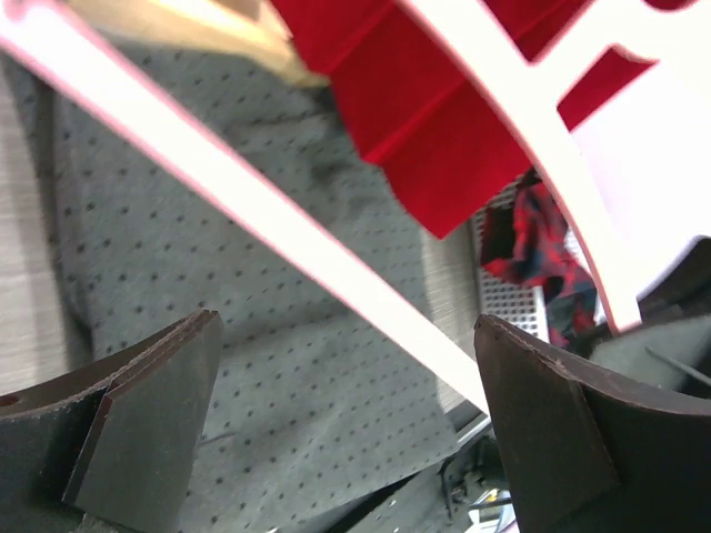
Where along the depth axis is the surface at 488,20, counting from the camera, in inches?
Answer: About 6.0 inches.
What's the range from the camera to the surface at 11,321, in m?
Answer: Depth: 0.241 metres.
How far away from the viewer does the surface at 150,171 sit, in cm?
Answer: The camera is 28.1 centimetres from the surface at 150,171.
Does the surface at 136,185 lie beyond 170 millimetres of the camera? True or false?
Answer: true
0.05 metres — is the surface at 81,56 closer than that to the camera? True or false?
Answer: false
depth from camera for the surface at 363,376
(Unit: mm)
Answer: It's 440 millimetres away.
